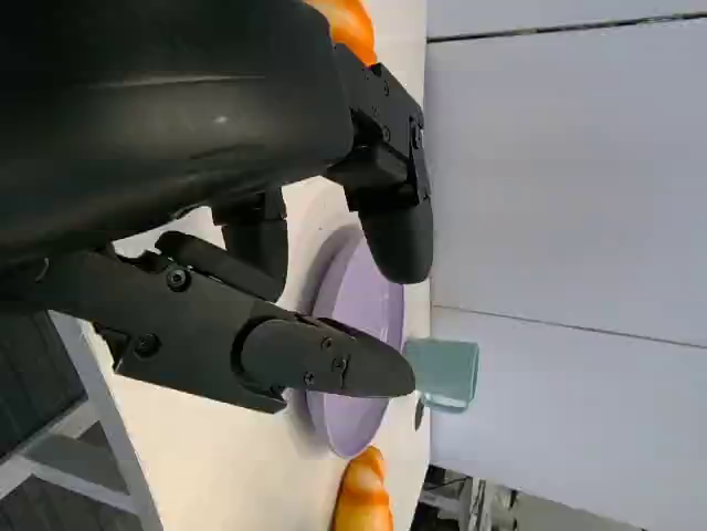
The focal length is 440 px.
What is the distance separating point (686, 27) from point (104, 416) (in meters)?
0.62

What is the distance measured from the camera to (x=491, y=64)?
554mm

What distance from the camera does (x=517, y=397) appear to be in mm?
750

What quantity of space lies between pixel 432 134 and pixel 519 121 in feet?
0.40

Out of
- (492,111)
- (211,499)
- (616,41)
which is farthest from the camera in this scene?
(492,111)

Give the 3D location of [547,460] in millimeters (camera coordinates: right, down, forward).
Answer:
(339, 350, 778)

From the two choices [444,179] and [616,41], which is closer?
[616,41]

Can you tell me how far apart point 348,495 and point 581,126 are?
501mm

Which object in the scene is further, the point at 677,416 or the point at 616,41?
the point at 677,416

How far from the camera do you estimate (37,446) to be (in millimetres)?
903

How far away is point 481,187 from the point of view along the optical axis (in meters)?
0.62

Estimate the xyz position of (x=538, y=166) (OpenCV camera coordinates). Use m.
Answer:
(0.238, -0.134, 0.577)

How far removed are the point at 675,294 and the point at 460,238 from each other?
29.3cm

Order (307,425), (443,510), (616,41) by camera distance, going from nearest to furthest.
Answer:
1. (307,425)
2. (616,41)
3. (443,510)

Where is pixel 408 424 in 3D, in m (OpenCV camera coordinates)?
(0.078, 0.251, 0.694)

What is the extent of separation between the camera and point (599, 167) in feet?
1.78

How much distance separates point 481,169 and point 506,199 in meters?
0.06

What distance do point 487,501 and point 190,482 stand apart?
5.889 feet

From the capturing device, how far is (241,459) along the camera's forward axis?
0.26 meters

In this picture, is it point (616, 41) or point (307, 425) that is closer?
point (307, 425)

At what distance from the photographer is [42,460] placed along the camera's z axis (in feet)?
2.86

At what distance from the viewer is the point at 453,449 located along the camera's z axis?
2.878 ft

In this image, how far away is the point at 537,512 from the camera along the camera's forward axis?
1930 mm
